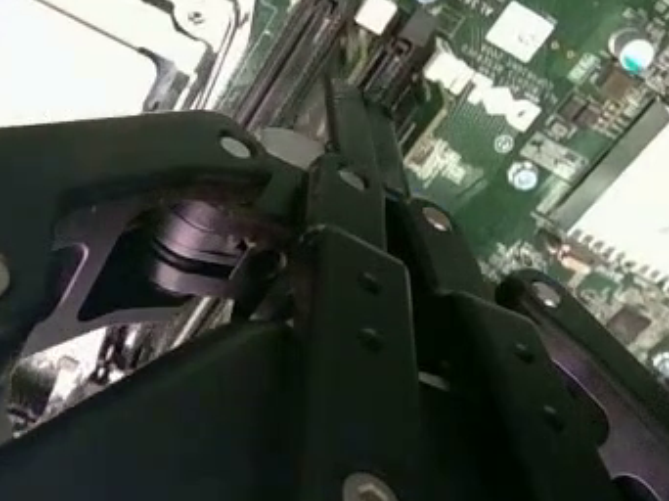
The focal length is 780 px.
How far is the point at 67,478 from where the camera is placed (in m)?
0.062

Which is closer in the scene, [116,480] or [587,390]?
[116,480]

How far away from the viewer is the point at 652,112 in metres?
0.200

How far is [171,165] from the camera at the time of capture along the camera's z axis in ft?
0.332

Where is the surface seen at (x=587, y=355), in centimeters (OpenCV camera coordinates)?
(3.6, 1.4, 11.3)

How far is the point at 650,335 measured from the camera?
0.823ft

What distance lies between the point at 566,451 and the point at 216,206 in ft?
0.182

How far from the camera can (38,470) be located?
6.1 cm

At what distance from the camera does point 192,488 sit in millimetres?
67

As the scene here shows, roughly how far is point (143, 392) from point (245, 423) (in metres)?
0.010

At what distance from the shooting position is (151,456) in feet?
0.221

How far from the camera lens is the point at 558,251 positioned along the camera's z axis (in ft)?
0.756

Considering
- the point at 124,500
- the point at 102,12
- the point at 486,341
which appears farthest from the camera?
the point at 102,12

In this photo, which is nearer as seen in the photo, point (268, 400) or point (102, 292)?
point (268, 400)

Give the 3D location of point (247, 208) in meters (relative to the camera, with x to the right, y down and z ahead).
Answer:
(-0.013, -0.006, 0.114)

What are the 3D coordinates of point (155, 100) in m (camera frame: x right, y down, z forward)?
(-0.046, -0.039, 0.194)

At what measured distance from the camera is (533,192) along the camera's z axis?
21.8 centimetres

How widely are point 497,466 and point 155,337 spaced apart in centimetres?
17.2

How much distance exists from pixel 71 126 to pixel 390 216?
0.056 m

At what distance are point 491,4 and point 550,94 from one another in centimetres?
3.0

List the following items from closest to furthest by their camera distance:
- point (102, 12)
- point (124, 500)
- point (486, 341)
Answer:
point (124, 500) → point (486, 341) → point (102, 12)

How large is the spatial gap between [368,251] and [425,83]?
0.290ft
